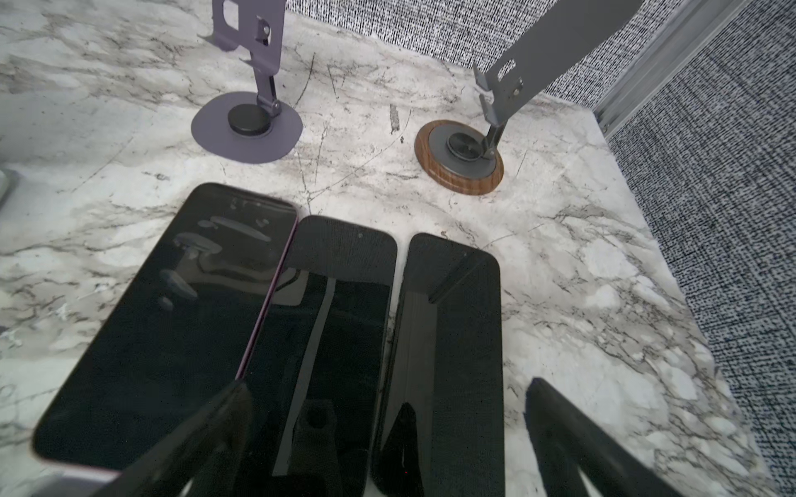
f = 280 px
In the pointing direction, the distance still to close between the jaws and the phone at x=170, y=349 is 4.0 centimeters.
Compared with the jaws, the phone at x=170, y=349 is off to the left.
